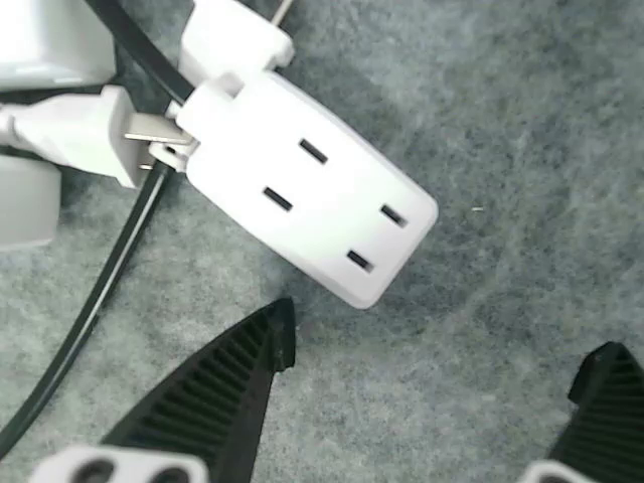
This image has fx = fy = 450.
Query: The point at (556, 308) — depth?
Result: 12.1 centimeters
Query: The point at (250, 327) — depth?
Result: 10.8 centimeters
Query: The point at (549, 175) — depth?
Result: 11.6 centimeters
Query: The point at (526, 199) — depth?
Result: 11.7 centimeters
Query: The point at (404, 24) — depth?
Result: 11.1 centimeters
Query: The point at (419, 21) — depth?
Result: 11.1 centimeters
